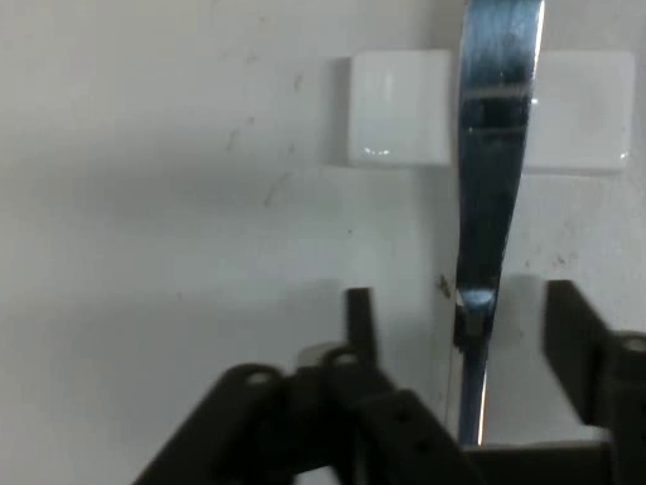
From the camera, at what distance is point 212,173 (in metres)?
0.234

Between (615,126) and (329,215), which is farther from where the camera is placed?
(329,215)

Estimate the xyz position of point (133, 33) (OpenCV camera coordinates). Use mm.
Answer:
(-58, -64, 236)

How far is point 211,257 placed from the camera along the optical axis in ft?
0.774

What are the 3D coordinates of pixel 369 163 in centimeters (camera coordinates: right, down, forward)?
(1.3, -2.2, 21.4)

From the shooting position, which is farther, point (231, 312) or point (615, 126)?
point (231, 312)

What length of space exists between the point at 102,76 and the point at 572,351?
0.526 ft

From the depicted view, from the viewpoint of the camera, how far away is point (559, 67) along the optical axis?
199mm

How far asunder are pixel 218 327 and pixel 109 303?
0.118ft

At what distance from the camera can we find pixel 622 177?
0.214m

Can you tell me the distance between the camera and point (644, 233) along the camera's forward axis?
0.703ft

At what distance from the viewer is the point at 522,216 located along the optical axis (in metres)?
0.219

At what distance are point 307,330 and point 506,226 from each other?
0.221 feet

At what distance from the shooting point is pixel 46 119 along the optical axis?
9.52 inches

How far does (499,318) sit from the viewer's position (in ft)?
0.730

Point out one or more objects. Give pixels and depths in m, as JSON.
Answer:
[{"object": "knife", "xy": [496, 125], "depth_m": 0.202}]
